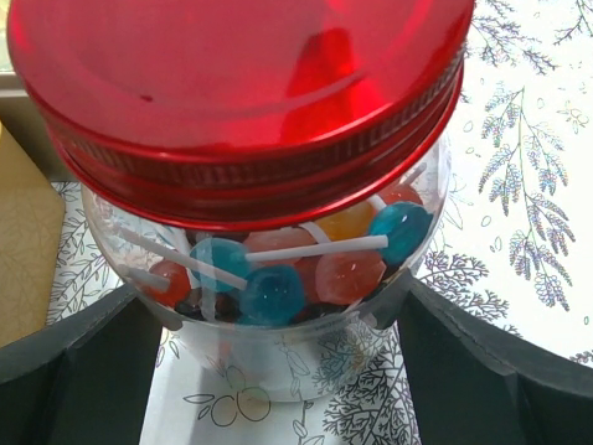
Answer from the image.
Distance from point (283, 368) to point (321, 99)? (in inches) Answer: It comes to 2.9 inches.
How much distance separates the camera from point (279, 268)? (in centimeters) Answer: The camera is 7.2 centimeters from point (279, 268).
